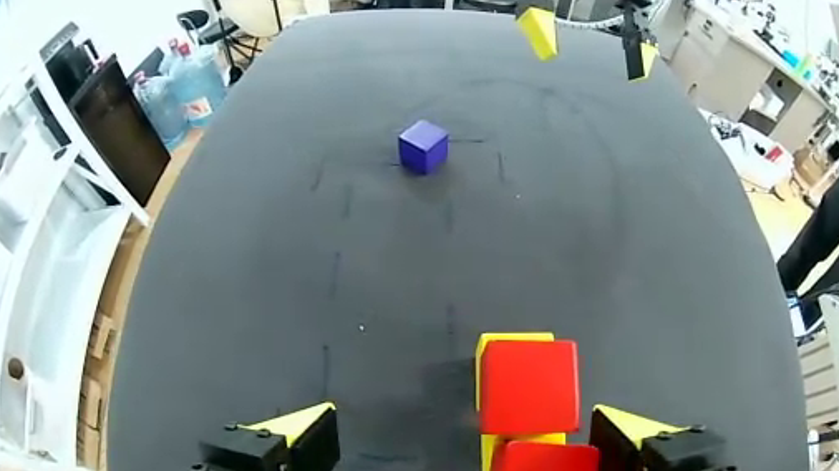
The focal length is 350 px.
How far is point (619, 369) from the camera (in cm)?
23.2
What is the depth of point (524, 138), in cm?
32.5
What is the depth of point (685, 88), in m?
1.43
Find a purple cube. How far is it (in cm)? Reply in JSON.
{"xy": [423, 143], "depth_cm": 26.5}
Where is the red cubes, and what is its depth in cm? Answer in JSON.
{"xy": [529, 385], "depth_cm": 10.5}
